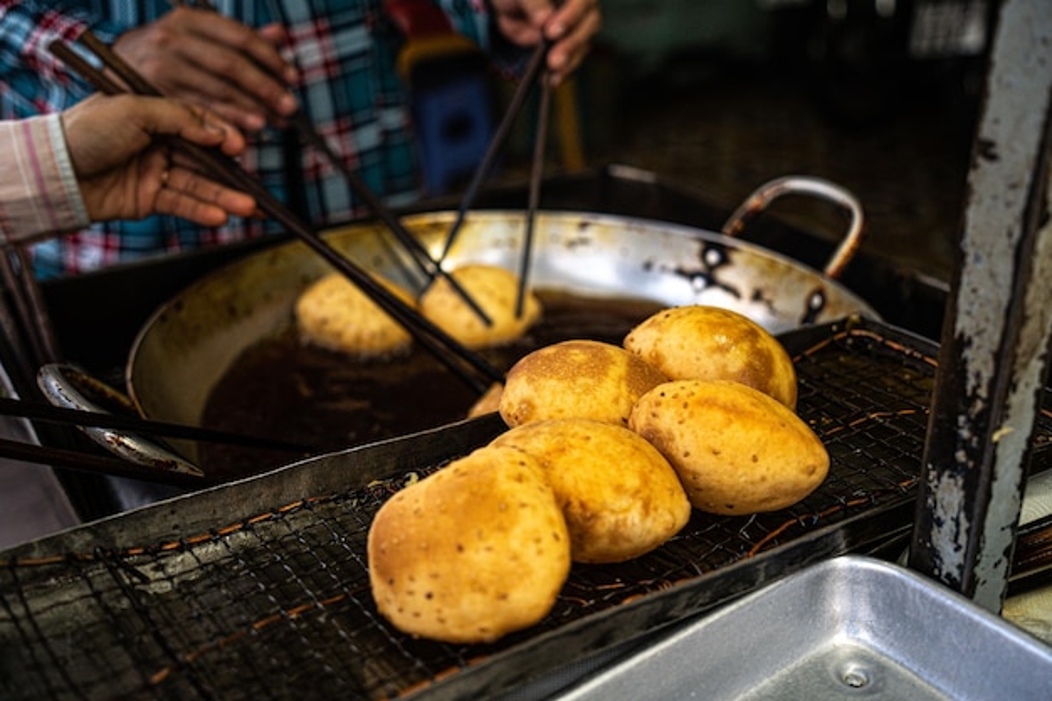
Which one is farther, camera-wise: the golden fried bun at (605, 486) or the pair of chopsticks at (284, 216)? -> The pair of chopsticks lies farther out.
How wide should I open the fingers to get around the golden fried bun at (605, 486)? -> Somewhere near 9.3 cm.
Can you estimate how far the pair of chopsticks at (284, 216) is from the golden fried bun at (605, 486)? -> My estimate is 36.4 cm.
